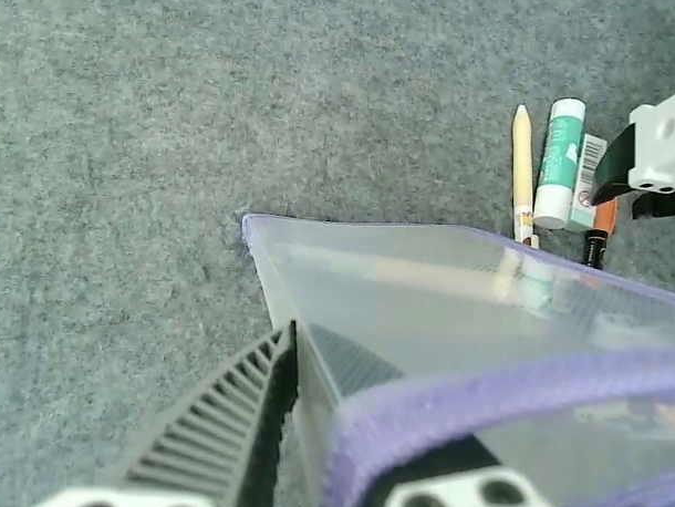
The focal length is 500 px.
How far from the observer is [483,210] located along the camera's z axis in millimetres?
303

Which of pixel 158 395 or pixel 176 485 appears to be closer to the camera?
pixel 176 485

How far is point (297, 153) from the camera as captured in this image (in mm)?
287

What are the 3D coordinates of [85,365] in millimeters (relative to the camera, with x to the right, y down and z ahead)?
(-122, 54, 244)

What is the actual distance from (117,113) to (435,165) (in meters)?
0.182

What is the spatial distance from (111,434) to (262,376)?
0.168m

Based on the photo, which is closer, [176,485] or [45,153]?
[176,485]

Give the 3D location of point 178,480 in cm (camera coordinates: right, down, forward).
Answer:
(-2.6, 3.7, 8.1)

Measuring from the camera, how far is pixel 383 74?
30.8 centimetres

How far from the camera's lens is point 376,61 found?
309 millimetres

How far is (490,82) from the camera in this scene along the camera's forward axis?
0.322 metres

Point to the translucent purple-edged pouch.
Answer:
(429, 304)

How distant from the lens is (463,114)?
0.314 metres

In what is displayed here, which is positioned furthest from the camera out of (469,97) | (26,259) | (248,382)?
(469,97)

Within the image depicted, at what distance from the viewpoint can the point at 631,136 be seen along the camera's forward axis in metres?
0.252

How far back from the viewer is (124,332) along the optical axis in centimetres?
25.0

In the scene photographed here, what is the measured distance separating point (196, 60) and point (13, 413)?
0.671ft

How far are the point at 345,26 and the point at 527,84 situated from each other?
0.406 ft
